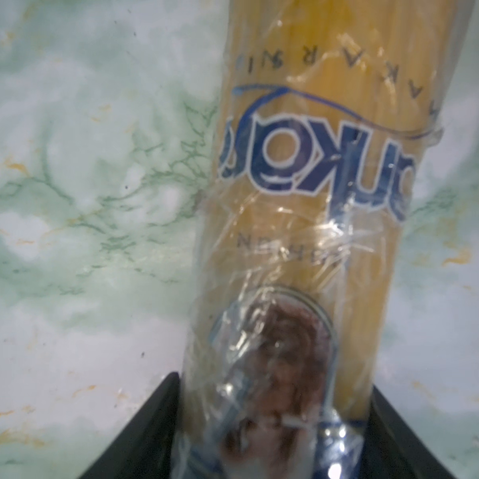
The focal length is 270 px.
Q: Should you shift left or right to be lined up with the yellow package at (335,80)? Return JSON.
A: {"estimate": "right"}
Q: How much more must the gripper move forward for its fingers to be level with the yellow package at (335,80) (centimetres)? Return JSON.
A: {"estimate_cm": 0.5}
